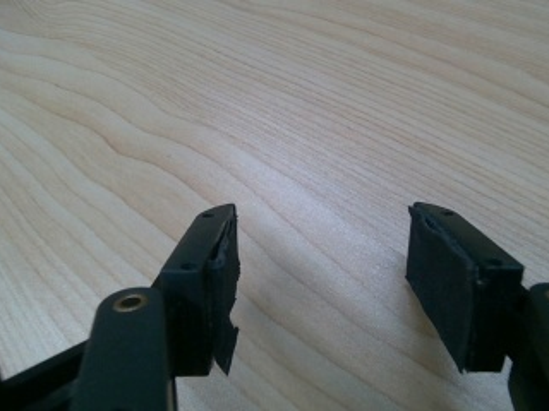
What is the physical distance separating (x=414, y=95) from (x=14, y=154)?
17.7cm

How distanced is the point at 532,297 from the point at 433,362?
4.5cm

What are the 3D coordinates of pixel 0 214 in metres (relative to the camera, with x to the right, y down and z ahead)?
(-0.109, 0.004, 0.153)

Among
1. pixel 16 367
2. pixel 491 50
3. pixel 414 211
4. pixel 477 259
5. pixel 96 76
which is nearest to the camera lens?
pixel 477 259

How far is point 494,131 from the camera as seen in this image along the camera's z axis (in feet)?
0.440

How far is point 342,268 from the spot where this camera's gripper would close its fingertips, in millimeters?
15

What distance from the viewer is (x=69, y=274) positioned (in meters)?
0.132

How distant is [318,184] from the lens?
5.31 inches

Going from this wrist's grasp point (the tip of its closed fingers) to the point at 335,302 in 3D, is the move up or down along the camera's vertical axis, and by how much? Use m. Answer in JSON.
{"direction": "down", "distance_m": 0.022}

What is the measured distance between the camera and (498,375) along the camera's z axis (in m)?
0.088

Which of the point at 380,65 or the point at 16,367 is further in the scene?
the point at 380,65

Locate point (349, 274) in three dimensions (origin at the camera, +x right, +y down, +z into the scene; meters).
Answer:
(0.023, 0.021, 0.114)

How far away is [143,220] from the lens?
13.9 centimetres

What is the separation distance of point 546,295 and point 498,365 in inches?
0.66

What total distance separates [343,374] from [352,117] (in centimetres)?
9.7

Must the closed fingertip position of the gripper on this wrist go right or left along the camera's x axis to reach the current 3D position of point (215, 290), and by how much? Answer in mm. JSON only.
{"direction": "left", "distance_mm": 26}

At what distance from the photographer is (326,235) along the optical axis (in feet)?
0.403

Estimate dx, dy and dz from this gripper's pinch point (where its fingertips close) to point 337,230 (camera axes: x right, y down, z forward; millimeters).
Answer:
(7, 2, 12)

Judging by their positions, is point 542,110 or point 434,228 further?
point 542,110

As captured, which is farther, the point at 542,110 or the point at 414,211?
the point at 542,110

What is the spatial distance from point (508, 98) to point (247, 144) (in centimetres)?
10.4

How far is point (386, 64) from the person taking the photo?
16.3cm

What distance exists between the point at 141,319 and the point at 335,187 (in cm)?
8.7

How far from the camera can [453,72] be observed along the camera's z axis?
0.153 meters

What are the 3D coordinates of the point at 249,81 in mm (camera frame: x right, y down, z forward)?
(-11, -57, 173)

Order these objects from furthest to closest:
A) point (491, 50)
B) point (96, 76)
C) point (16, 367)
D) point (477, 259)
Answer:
point (96, 76)
point (491, 50)
point (16, 367)
point (477, 259)

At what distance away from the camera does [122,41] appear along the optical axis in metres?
0.211
